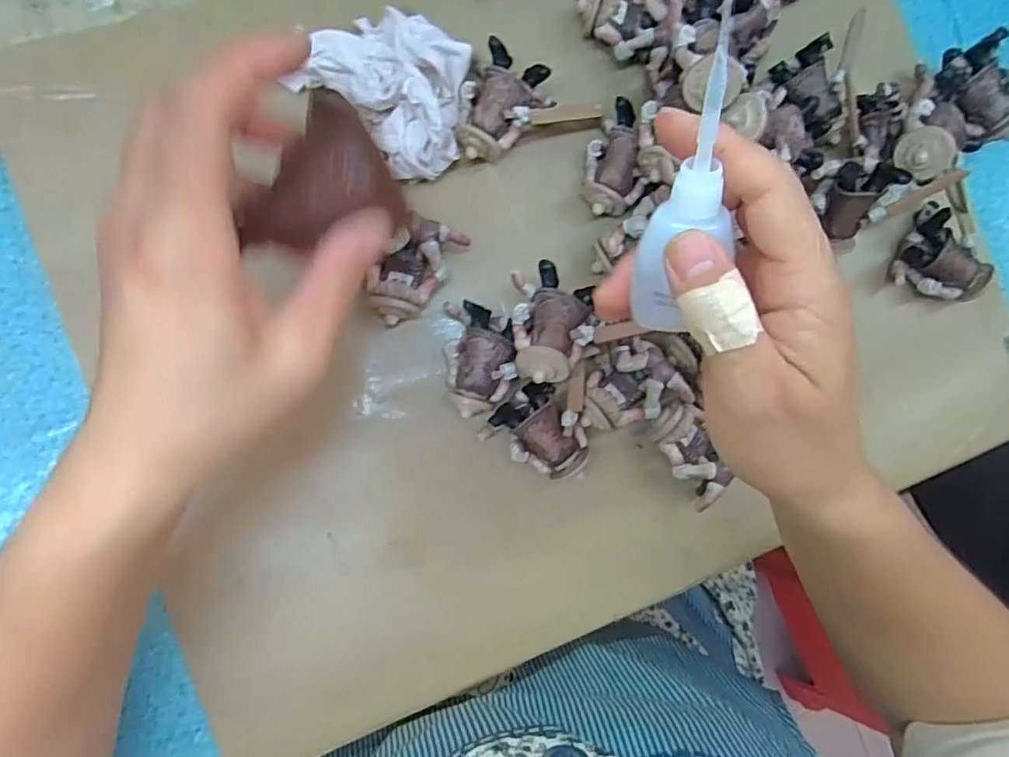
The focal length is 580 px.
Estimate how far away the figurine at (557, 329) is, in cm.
30.6
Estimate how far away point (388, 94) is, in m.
0.300
